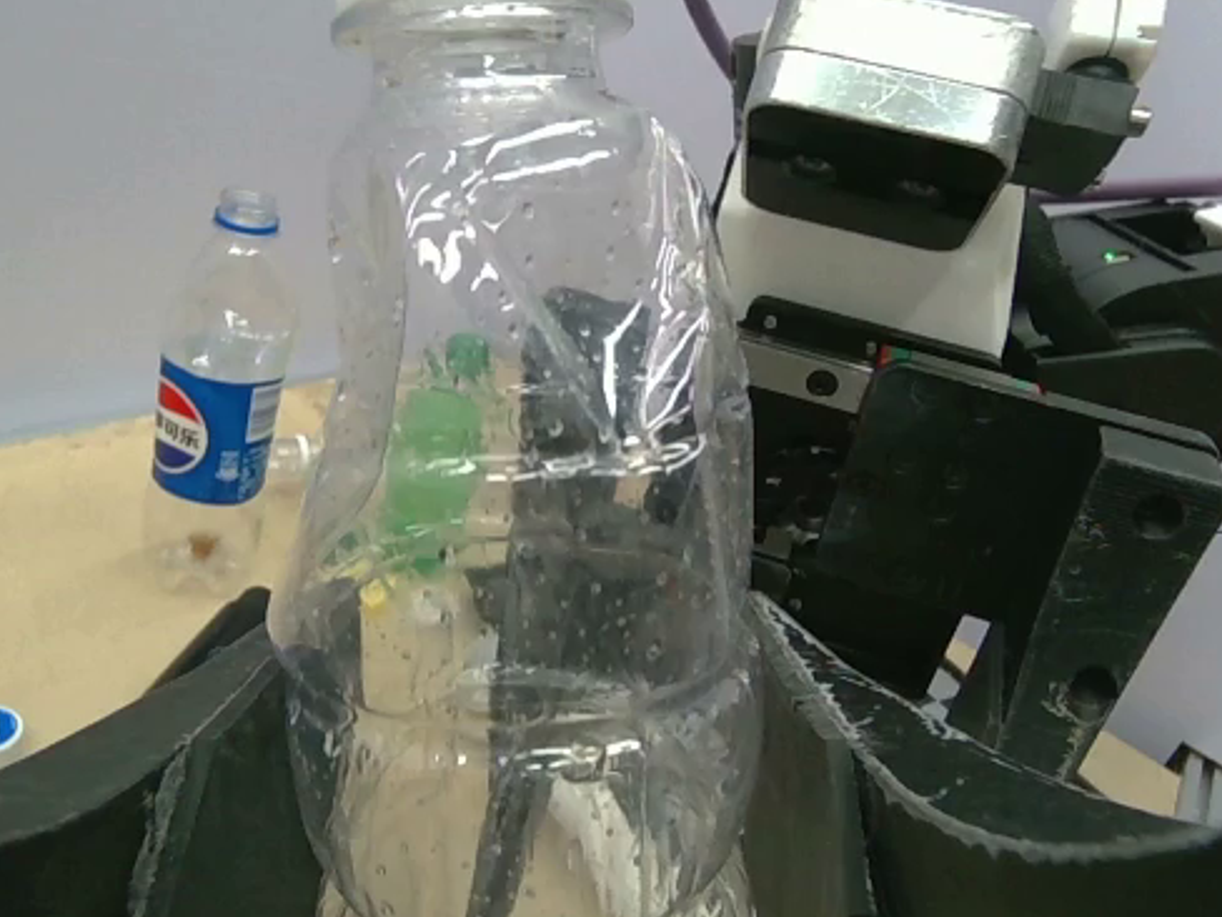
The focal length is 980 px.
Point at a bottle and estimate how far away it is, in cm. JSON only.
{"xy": [234, 321], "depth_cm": 48.8}
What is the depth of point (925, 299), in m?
0.183
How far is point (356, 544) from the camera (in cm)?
8.4
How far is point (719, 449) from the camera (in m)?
0.092
